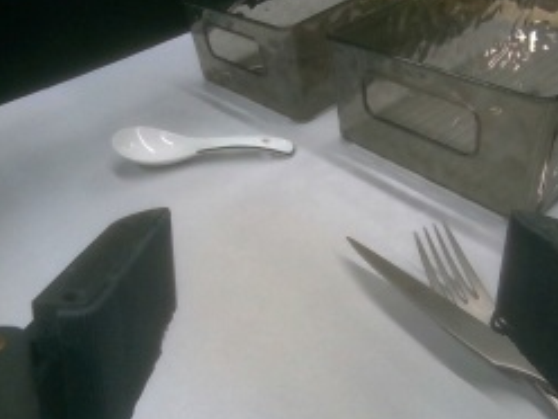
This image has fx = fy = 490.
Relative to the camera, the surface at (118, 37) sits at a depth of 1077 millimetres.
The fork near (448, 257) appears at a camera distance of 250 millimetres.
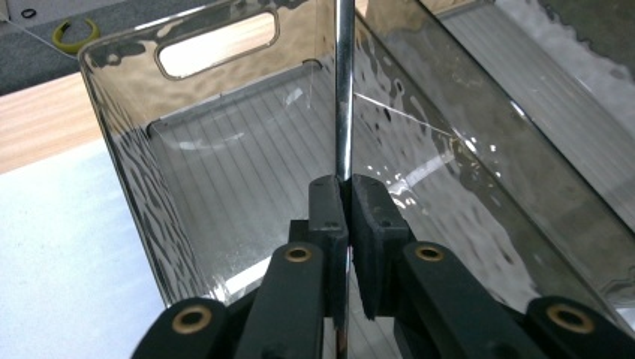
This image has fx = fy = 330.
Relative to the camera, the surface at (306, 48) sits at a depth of 261 millimetres.
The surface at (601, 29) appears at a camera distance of 249 millimetres.
